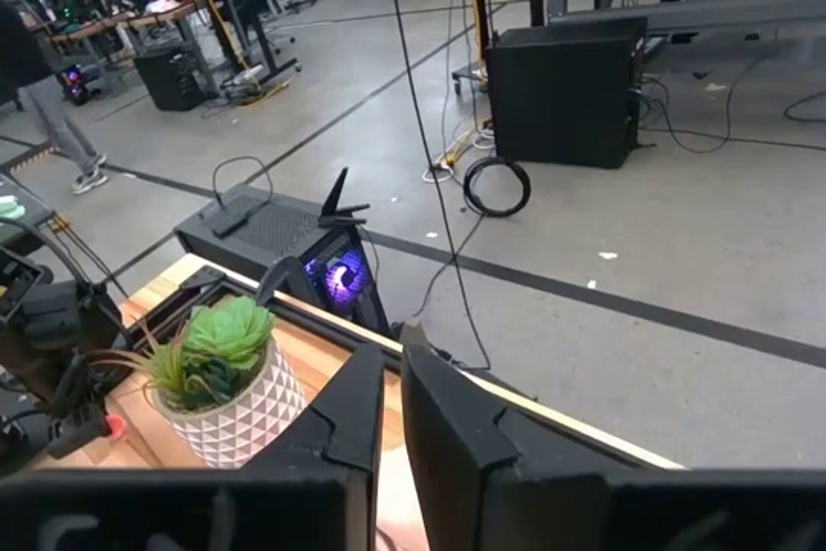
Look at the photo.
Prompt: Is the potted plant near [228, 400] further left than the gripper is? Answer yes or no.
Response: yes

Prompt: How far away does the potted plant near [228, 400] sit from the point where this was shot (millimetres)?
Response: about 455 mm

